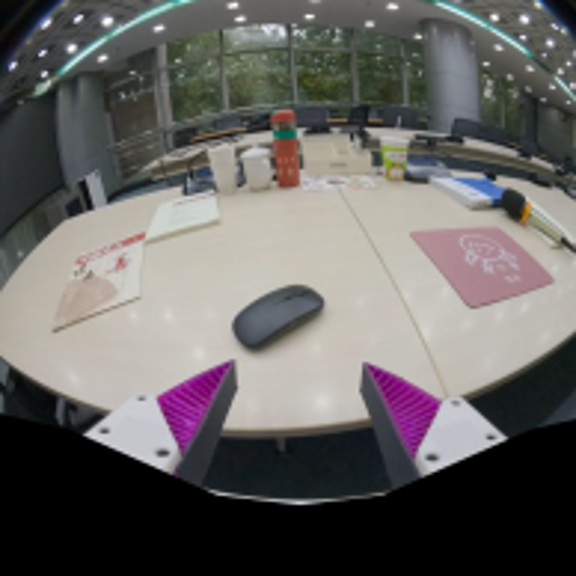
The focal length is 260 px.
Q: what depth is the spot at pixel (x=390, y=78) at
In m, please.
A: roughly 3.913 metres
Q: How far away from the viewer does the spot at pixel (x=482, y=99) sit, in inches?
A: roughly 147.2 inches
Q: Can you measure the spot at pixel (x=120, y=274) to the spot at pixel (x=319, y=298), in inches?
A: roughly 14.9 inches
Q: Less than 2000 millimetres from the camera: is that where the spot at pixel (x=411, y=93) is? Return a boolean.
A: false
